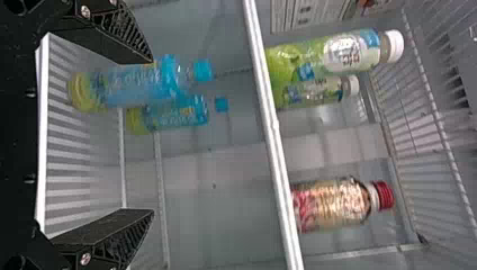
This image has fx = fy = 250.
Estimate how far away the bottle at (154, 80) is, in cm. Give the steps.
True span ≈ 20.7 cm
Opposite edges: (71, 97), (211, 69)
Span in pixels = √((211 - 71)² + (97 - 69)²) = 143 px
Depth = focal length × true span / span in pixels = 250 × 20.7 / 143 = 36.2 cm
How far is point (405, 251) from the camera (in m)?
0.492
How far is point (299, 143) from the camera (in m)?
0.593
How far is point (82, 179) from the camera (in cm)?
36.0
